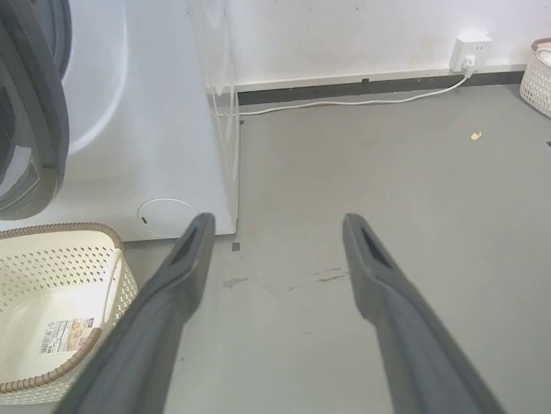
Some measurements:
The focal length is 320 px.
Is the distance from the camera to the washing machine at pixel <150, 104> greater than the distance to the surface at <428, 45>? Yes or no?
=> No
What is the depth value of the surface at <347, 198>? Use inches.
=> 28.1in
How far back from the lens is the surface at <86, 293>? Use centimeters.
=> 57.4cm
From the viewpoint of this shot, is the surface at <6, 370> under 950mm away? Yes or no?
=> Yes
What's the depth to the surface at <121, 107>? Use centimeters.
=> 40.8cm
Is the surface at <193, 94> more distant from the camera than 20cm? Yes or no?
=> Yes
